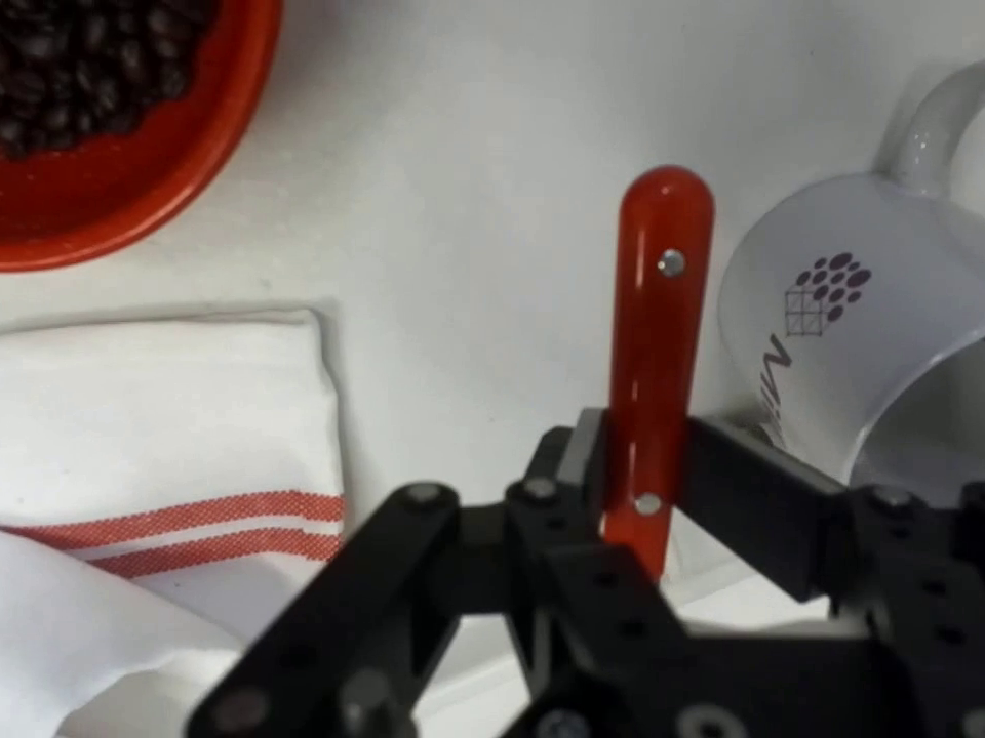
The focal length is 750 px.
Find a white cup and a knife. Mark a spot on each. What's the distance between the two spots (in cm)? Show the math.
White cup: at (912, 255), depth ≈ 18.6 cm
Knife: at (664, 308), depth ≈ 14.7 cm
Difference across the image ≈ 7.1 cm
Depth difference = 18.6 − 14.7 = 3.9 cm
Total distance = √(difference across the image² + depth difference²) = √(7.1² + 3.9²) = 8.1 cm
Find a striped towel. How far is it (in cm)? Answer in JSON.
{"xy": [154, 383], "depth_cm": 26.1}
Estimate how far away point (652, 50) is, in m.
0.218
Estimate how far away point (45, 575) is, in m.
0.257
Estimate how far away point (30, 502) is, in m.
0.272
